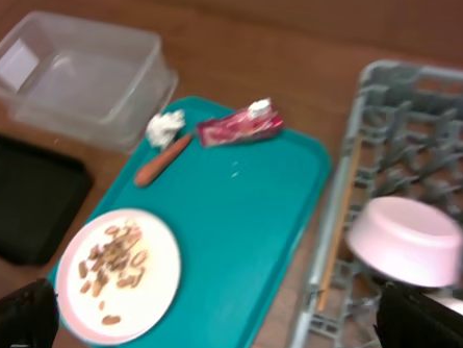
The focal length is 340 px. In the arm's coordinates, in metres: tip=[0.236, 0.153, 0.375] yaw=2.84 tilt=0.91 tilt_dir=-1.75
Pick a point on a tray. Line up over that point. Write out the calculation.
Tray: at (234, 195)
Spot straight below the gripper: (262, 337)
Gap right in the image ≈ -0.033 m
Gap up in the image ≈ 0.197 m
Image right, in the arm's axes = (cos(yaw), sin(yaw)) = (cos(2.84), sin(2.84)) = (-0.955, 0.297)
Image up, in the arm's axes = (-sin(yaw), cos(yaw)) = (-0.297, -0.955)
Move = gap right · image right + gap up · image up = -0.033 · (-0.955, 0.297) + 0.197 · (-0.297, -0.955) = (-0.027, -0.198) m
New position = tip + move = (0.236, 0.153) + (-0.027, -0.198) = (0.209, -0.045) m
Length of the move = √((-0.027)² + (-0.198)²) = 0.200 m
Already lined up (within 0.02 m)? 0.200 ≥ 0.02, so no
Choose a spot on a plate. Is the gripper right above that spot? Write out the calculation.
Plate: at (139, 304)
Spot straight below the gripper: (262, 337)
Gap right in the image ≈ -0.165 m
Gap up in the image ≈ 0.039 m
Image right, in the arm's axes = (cos(yaw), sin(yaw)) = (cos(2.84), sin(2.84)) = (-0.955, 0.297)
Image up, in the arm's axes = (-sin(yaw), cos(yaw)) = (-0.297, -0.955)
Move = gap right · image right + gap up · image up = -0.165 · (-0.955, 0.297) + 0.039 · (-0.297, -0.955) = (0.146, -0.086) m
New position = tip + move = (0.236, 0.153) + (0.146, -0.086) = (0.382, 0.067) m
Length of the move = √(0.146² + (-0.086)²) = 0.169 m
Lined up (within 0.02 m)? 0.169 ≥ 0.02, so no
